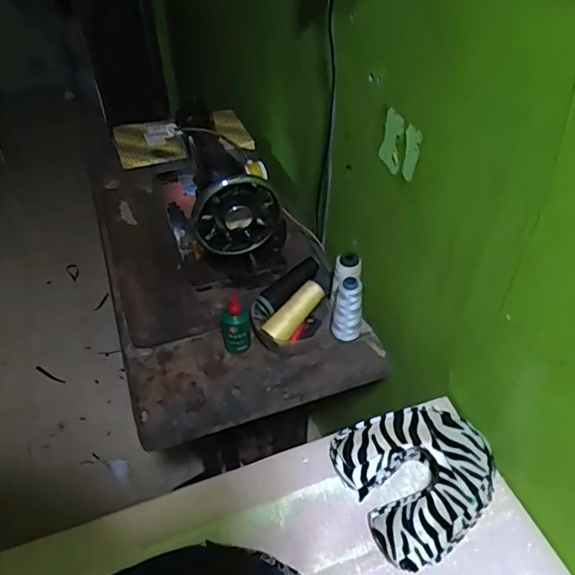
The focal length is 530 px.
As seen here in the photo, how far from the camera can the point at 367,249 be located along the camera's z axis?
0.969 m

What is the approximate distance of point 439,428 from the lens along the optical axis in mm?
646

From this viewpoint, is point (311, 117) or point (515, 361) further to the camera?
point (311, 117)

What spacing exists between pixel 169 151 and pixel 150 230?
25.6cm

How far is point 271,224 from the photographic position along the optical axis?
2.835ft

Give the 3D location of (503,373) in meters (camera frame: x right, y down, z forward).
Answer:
(0.260, 0.104, 0.635)

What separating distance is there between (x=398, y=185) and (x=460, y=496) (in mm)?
497

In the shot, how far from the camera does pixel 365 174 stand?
0.909 meters

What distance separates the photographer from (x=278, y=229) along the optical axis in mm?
851

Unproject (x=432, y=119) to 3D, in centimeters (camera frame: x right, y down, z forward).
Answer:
(21.5, -24.8, 77.8)

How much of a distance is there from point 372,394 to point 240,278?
40.0 centimetres

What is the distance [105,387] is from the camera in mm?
1737

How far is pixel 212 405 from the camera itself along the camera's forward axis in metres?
0.771

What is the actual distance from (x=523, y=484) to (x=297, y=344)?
35.9cm

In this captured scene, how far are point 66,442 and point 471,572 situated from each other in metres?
1.369

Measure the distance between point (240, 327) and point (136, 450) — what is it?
0.957m

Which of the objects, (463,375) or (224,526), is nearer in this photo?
(224,526)

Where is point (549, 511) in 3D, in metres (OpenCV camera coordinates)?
(0.302, 0.258, 0.606)

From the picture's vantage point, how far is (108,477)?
160.0 cm

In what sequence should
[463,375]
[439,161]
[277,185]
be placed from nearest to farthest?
1. [463,375]
2. [439,161]
3. [277,185]

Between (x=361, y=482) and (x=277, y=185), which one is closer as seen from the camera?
(x=361, y=482)

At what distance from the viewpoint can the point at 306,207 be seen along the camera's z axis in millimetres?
1375

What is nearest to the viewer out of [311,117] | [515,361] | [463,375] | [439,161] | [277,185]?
[515,361]
